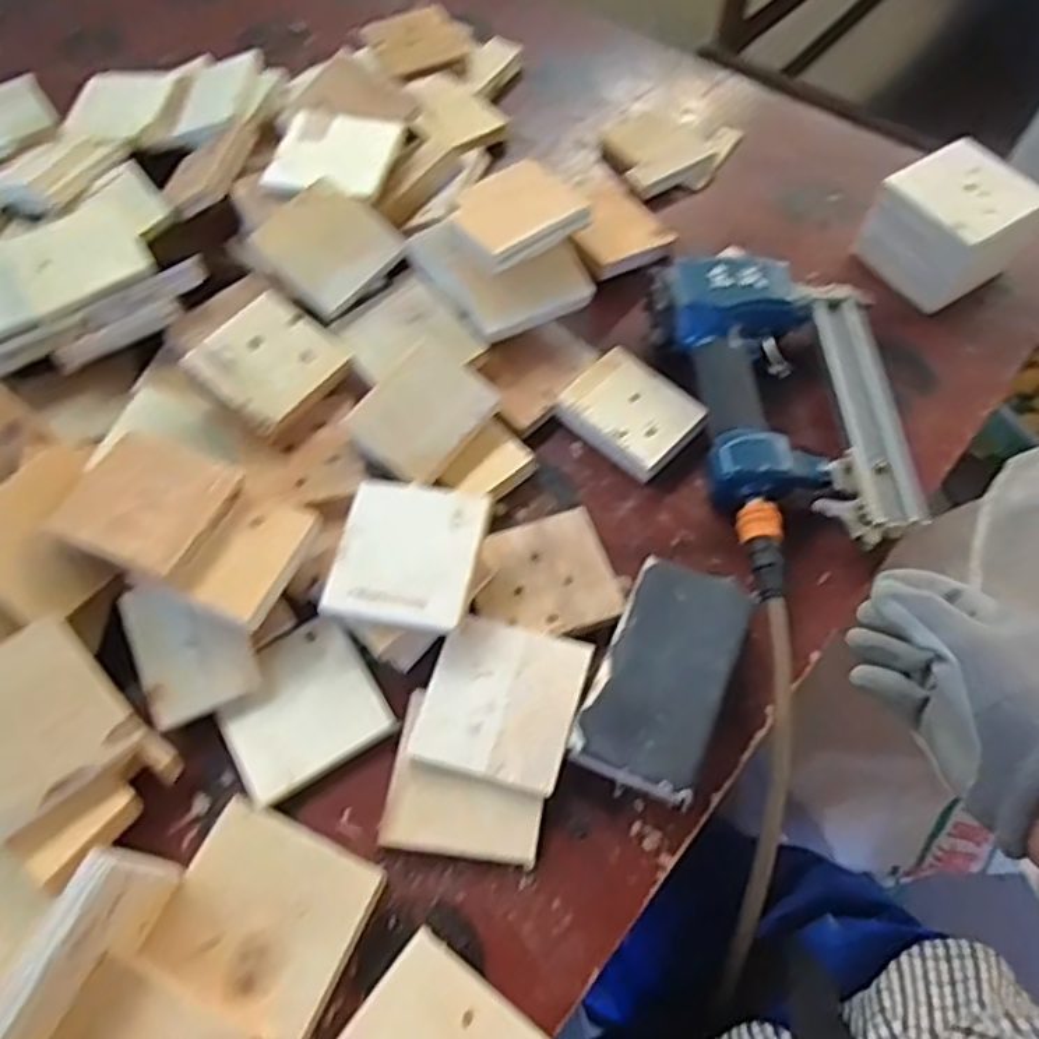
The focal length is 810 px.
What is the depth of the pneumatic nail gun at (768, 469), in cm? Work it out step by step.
Endpoints: (669, 262), (779, 594)
Physical size ≈ 24.6 cm
Size in the image = √((779 - 669)² + (594 - 262)²) = 350 px
Depth = focal length × physical size / size in the image = 810 × 24.6 / 350 = 56.9 cm
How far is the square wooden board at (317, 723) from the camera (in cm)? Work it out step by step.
Endpoints: (228, 751), (367, 665)
Physical size ≈ 10.3 cm
Size in the image = √((367 - 228)² + (751 - 665)²) = 163 px
Depth = focal length × physical size / size in the image = 810 × 10.3 / 163 = 51.2 cm
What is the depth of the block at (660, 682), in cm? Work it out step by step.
Endpoints: (697, 570), (623, 785)
Physical size ≈ 14.1 cm
Size in the image = √((697 - 623)² + (785 - 570)²) = 227 px
Depth = focal length × physical size / size in the image = 810 × 14.1 / 227 = 50.3 cm
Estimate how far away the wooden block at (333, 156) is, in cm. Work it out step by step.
Endpoints: (260, 185), (406, 128)
Physical size ≈ 12.9 cm
Size in the image = √((406 - 260)² + (185 - 128)²) = 157 px
Depth = focal length × physical size / size in the image = 810 × 12.9 / 157 = 66.6 cm
